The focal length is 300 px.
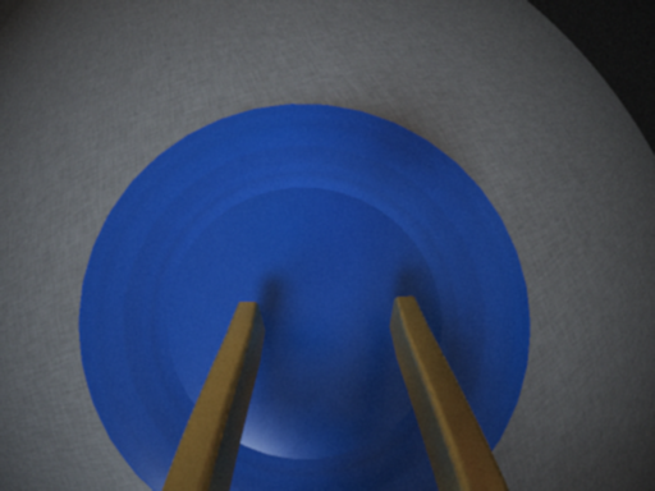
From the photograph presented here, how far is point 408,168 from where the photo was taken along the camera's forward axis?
17.8cm

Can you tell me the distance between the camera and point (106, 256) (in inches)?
5.69

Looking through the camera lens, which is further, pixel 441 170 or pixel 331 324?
pixel 441 170

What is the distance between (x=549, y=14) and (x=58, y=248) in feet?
2.48

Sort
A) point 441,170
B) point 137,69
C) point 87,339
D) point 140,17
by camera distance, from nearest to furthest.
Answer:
point 87,339 < point 441,170 < point 137,69 < point 140,17

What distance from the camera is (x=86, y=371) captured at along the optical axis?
0.12 meters

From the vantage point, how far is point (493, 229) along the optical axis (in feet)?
0.55

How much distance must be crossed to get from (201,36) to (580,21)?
58.3cm

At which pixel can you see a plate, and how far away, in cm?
(320, 289), 16.0 cm

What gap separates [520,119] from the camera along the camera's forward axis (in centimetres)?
22.3

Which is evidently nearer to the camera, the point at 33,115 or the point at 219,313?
the point at 219,313

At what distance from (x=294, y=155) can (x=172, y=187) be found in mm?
78

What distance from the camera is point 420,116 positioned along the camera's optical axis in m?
0.21

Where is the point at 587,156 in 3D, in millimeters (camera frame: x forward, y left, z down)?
(222, -273, -93)

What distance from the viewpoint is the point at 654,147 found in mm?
252

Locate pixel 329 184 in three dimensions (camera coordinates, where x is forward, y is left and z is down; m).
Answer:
(0.179, -0.001, -0.037)

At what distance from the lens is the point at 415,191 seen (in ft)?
0.58

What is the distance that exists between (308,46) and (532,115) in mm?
223
